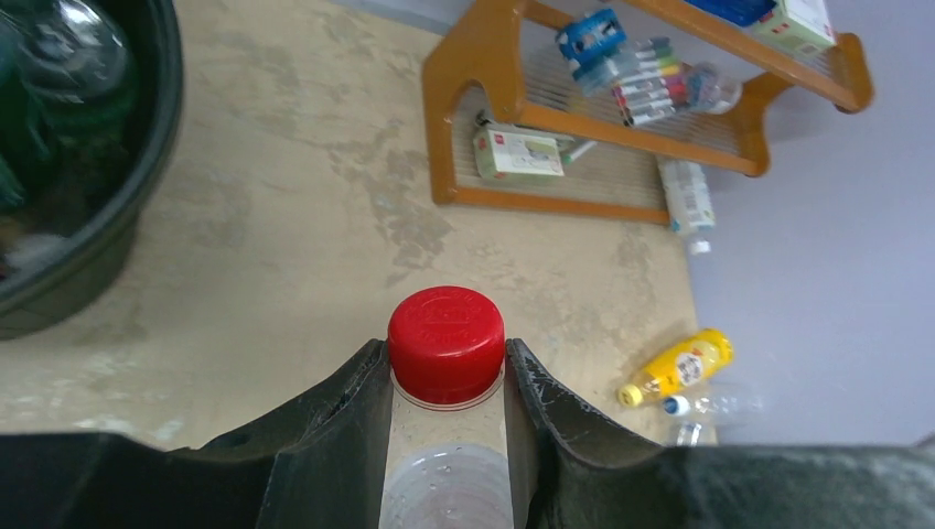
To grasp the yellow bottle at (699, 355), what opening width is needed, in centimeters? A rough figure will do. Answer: 6 centimeters
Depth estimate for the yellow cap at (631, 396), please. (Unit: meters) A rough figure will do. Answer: 0.66 meters
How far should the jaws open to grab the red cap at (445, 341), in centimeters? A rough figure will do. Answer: 3 centimeters
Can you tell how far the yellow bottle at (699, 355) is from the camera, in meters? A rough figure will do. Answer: 0.71 meters
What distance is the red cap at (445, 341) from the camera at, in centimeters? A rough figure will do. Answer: 12 centimeters
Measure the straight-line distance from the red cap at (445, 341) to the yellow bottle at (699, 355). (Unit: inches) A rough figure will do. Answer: 27 inches
